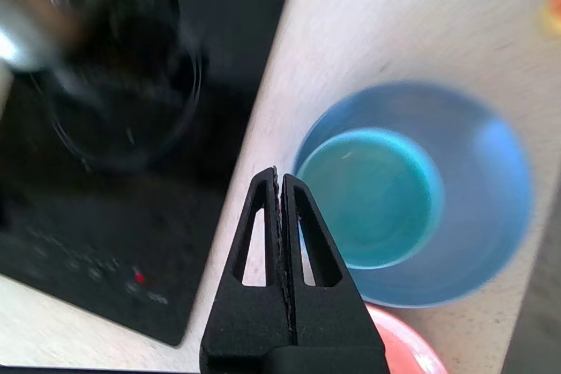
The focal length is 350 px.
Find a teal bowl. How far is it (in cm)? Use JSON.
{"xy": [371, 199], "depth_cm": 31.9}
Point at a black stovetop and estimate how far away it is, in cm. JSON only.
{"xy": [112, 214], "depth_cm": 38.2}
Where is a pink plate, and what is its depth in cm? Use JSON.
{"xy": [402, 353], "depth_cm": 31.5}
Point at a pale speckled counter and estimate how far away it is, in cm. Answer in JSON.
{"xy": [358, 47], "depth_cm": 35.0}
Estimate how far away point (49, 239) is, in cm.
39.4
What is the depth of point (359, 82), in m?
0.35
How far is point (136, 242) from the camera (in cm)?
37.5
